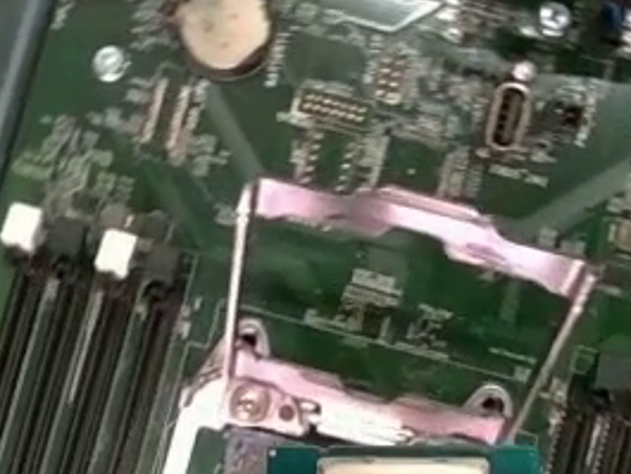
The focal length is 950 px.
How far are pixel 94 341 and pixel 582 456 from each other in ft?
0.36

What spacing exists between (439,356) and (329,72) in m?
0.07

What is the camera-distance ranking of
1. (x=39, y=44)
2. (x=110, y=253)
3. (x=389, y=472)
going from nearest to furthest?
(x=389, y=472) → (x=110, y=253) → (x=39, y=44)

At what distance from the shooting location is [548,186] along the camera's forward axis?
0.21 metres

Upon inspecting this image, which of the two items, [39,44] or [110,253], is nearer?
[110,253]

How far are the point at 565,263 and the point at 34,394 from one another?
0.12 m

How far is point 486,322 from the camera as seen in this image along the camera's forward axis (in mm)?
210

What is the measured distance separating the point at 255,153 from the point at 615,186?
81 millimetres

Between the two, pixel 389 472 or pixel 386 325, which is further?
pixel 386 325

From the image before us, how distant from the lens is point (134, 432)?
0.21 metres

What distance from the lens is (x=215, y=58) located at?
0.21 meters

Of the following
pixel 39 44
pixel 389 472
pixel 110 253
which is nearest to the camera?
pixel 389 472

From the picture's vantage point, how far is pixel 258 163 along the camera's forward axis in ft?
0.70

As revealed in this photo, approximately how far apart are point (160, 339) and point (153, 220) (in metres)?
0.03

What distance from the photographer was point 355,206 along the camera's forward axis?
0.684 ft

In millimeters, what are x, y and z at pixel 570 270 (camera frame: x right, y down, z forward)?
(55, 7, 204)

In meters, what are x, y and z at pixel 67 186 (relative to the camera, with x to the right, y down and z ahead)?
(-0.056, -0.011, 0.215)

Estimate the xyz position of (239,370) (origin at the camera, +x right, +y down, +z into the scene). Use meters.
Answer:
(-0.016, 0.028, 0.204)

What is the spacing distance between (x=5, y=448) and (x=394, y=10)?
130 millimetres

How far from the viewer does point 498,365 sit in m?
0.21

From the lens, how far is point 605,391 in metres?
0.20

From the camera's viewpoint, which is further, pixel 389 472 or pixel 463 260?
pixel 463 260

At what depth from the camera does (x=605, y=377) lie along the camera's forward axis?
191mm
